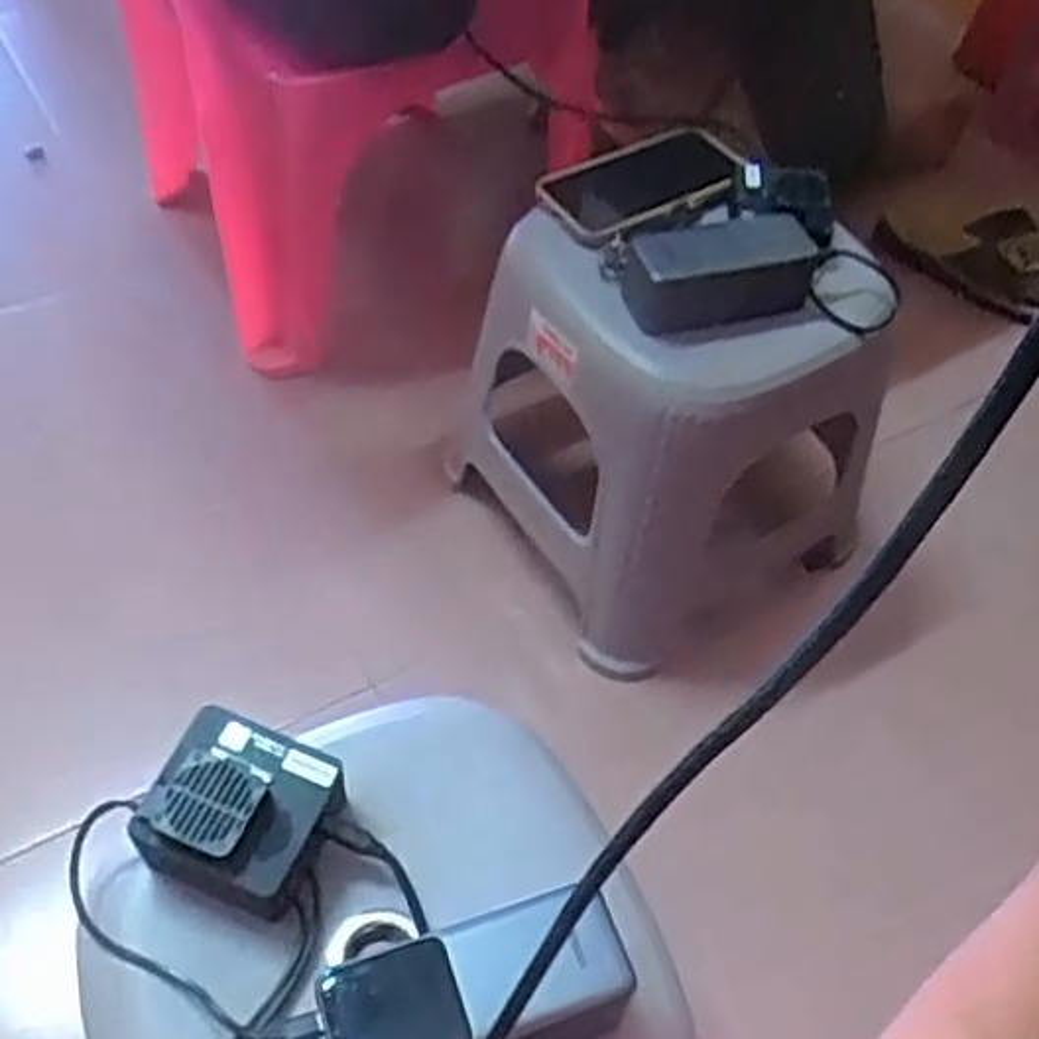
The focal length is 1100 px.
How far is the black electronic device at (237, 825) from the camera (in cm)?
52.7
